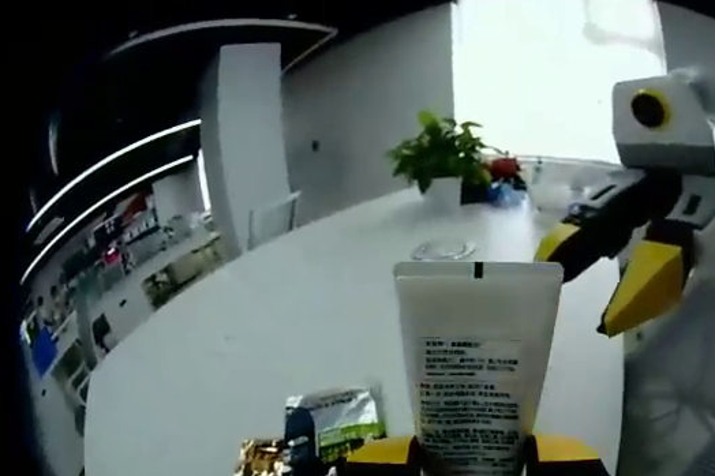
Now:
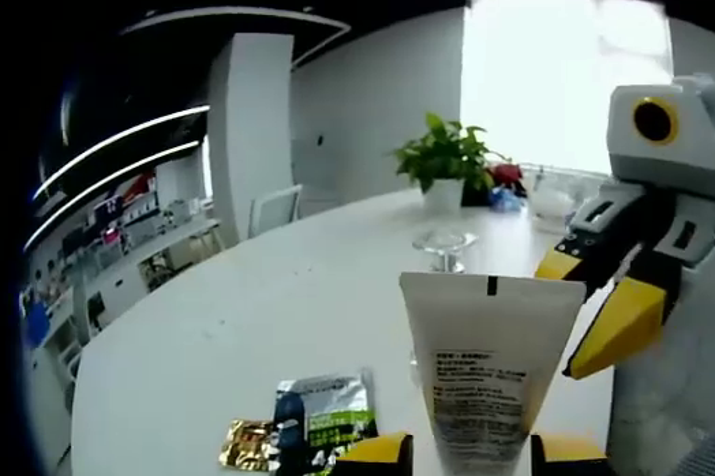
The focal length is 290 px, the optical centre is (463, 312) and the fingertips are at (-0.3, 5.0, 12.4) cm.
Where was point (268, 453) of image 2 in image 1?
[281, 471]
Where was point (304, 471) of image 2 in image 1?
out of view
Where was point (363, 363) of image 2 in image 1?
[369, 374]
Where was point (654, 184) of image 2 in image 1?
[654, 167]
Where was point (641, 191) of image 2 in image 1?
[642, 174]
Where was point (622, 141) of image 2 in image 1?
[623, 131]
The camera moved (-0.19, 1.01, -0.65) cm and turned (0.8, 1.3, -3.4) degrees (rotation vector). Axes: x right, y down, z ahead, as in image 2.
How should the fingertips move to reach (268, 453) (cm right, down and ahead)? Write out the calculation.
Match in image 1: (281, 471)
Lens distortion: too large to triangulate
Depth ≈ 20.5 cm
Right of the camera ≈ -18.7 cm
Down from the camera ≈ 13.5 cm
From the fingertips = (right, down, depth) - fingertips = (-18.7, 13.5, 20.5) - (-0.3, 5.0, 12.4) = (-18.4, 8.5, 8.1) cm
Between the fingers? no
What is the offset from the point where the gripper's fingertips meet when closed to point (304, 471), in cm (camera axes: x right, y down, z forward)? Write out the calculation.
Match in image 1: out of view, so can't triangulate
Depth ≈ 19.7 cm
Right of the camera ≈ -13.9 cm
Down from the camera ≈ 13.9 cm
From the fingertips = (right, down, depth) - fingertips = (-13.9, 13.9, 19.7) - (-0.3, 5.0, 12.4) = (-13.6, 8.9, 7.3) cm
Between the fingers? no
